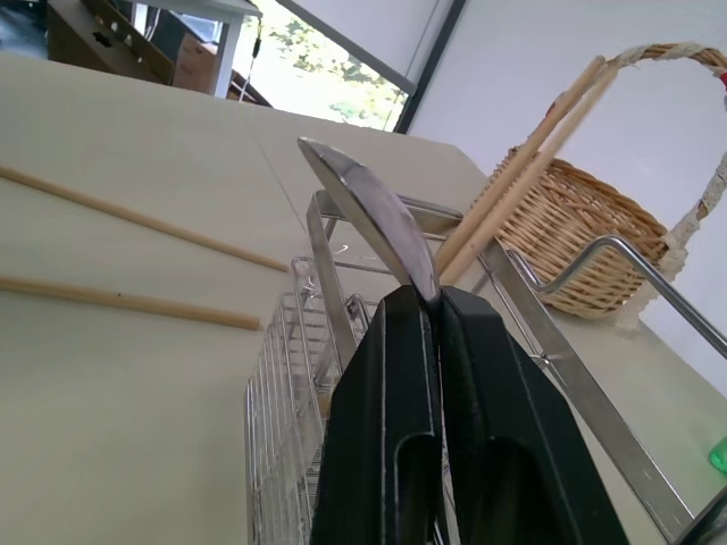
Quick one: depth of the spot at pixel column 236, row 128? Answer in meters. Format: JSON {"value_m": 0.493}
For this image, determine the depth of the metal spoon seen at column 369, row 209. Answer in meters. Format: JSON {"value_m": 0.095}
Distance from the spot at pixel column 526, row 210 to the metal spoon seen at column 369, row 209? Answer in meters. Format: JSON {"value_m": 0.368}
